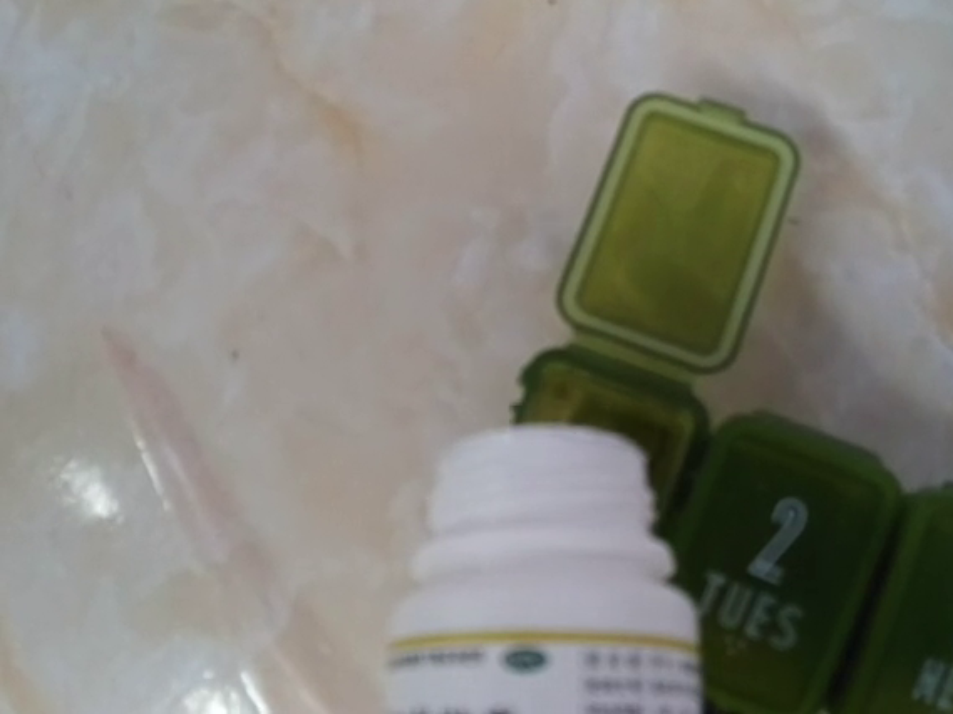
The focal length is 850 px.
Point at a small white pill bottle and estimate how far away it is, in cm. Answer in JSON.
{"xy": [545, 609], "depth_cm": 8.1}
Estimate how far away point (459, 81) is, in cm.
16.1
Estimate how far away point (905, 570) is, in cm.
11.0
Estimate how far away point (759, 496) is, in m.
0.115
